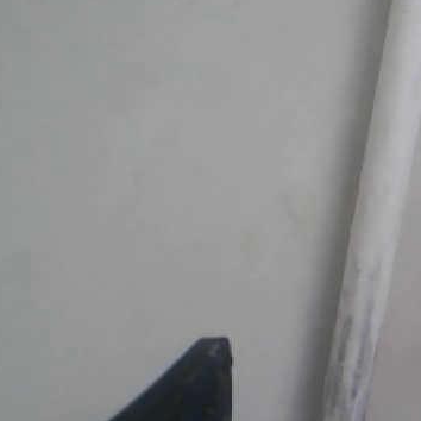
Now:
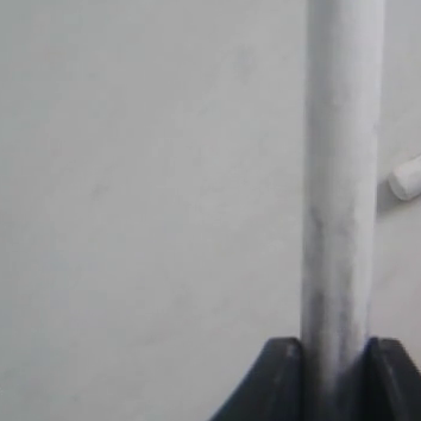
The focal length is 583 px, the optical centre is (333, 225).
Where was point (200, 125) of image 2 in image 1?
[256, 312]
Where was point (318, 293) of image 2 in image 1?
moved
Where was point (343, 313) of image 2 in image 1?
moved
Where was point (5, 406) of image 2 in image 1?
out of view
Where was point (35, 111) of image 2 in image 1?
[27, 341]
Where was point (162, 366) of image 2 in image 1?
out of view
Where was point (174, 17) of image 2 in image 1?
[182, 169]
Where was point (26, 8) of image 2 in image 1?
out of view
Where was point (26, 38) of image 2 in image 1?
out of view
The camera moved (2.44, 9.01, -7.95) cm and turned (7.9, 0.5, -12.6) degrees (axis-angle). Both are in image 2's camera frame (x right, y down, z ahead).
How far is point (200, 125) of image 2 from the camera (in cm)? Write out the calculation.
Same point in image 1: (256, 312)
Lens distortion: small
With the camera's turn undone = (256, 312) rotated by (-7.9, -0.5, 12.6) degrees = (222, 376)
Parallax in y = 376 - 125 = 251 px
Pixels from centre = 376 - 225 = 151 px
Depth = (focal length * move down - pixels from centre * move ahead) / parallax = (583 * 9.01 - 151 * (-7.95)) / 251 = (5252.83 - (-1200.45)) / 251 = 6453.28 / 251 = 25.7 cm
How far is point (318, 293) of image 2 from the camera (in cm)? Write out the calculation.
Same point in image 1: it moved, so can't triangulate
Depth ≈ 10.6 cm
